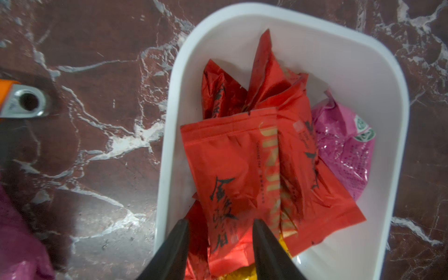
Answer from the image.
1. Tell me which way, left or right, the TCP should go for the magenta bag at 346,136.
A) right
B) left
A
2. Is the red sachet at 231,147 less than 85 millimetres from the gripper's fingertips?
A) Yes
B) No
A
3. How far ahead of the fingertips is the magenta bag at 346,136, measured along the gripper's pointing direction?
A) 20 millimetres
B) 5 millimetres
C) 40 millimetres
D) 10 millimetres
C
